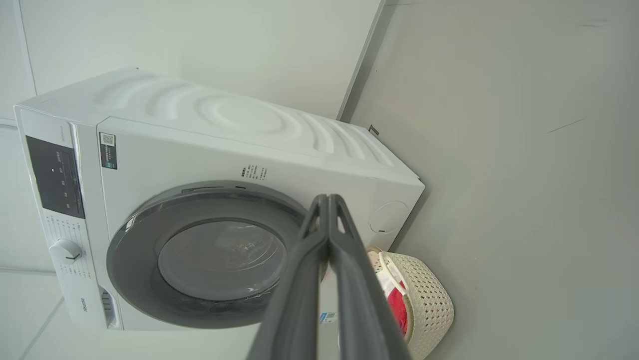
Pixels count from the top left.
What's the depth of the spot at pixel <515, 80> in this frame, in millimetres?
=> about 464 mm
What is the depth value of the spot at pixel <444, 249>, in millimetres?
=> about 572 mm
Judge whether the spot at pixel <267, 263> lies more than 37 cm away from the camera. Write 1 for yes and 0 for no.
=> 1
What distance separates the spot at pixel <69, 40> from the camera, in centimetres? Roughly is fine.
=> about 75 cm
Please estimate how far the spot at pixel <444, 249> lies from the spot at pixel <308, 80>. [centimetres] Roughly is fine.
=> about 79 cm
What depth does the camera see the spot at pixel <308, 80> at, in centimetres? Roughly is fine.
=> about 97 cm
